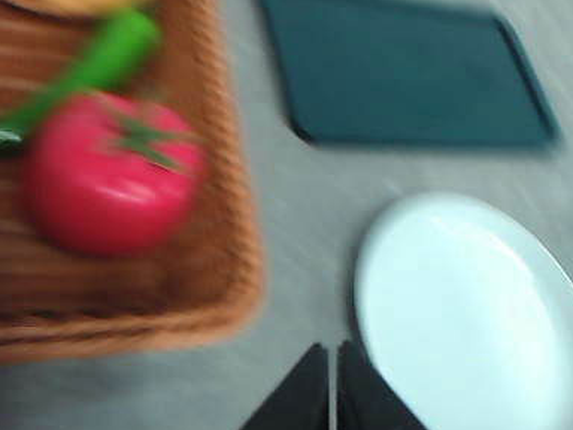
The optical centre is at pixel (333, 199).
Prompt: How far is the green pepper from the fingertips along the camera's axes (x right, y down, z forward)? Express x, y, z in cm as the signed offset from the fingertips to it.
Response: (-11.9, -11.9, 26.1)

